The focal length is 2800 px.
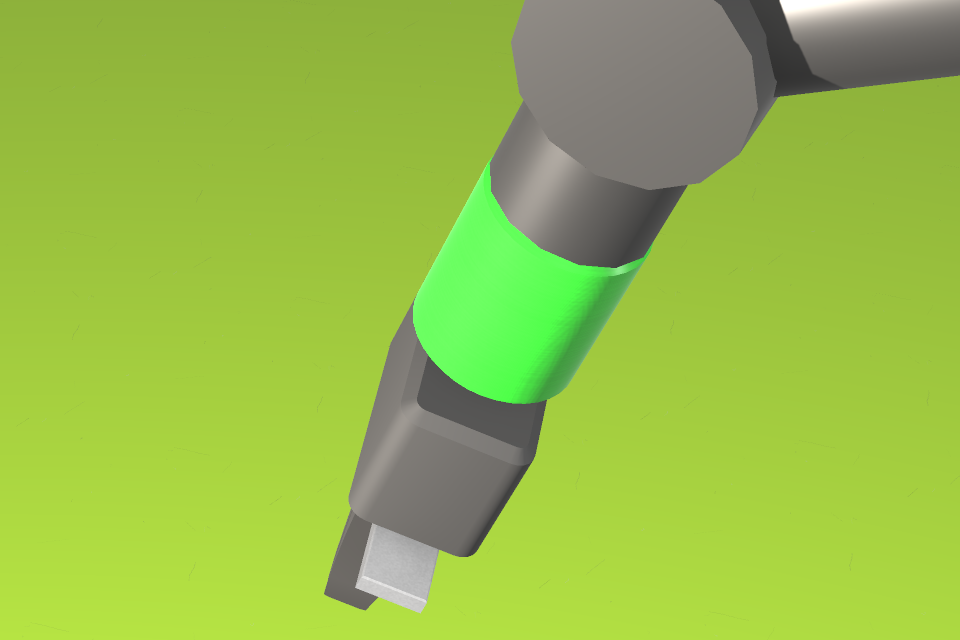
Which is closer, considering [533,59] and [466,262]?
[533,59]

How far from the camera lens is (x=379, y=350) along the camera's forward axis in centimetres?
235.9

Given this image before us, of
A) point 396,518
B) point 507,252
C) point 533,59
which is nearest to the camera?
point 533,59

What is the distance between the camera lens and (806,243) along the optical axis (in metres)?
2.513

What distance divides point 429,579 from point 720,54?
198mm

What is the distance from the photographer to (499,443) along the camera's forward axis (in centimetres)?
76.3

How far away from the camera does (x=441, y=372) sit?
0.772 meters

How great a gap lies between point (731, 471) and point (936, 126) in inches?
22.82

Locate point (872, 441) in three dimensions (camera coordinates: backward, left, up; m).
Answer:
(-2.288, -0.321, -0.099)

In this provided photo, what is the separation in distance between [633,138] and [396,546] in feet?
0.536

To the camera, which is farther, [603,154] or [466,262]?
[466,262]

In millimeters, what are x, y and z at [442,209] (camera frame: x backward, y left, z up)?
(-2532, 34, 100)

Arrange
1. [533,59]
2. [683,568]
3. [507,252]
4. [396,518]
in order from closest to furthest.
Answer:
[533,59], [507,252], [396,518], [683,568]

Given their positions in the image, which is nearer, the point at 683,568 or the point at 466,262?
the point at 466,262

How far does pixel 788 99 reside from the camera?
2.709 m

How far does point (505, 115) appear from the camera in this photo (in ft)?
8.739

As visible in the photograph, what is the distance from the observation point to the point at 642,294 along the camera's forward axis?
2439 millimetres

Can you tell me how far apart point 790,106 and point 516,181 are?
2000 mm

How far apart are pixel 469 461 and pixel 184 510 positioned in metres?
1.439

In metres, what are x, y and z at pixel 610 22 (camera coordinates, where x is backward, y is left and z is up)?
(-0.670, -0.031, 0.071)

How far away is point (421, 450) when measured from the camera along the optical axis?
766 millimetres

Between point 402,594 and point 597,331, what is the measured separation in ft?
0.306

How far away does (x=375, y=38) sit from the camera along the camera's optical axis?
276.8 cm
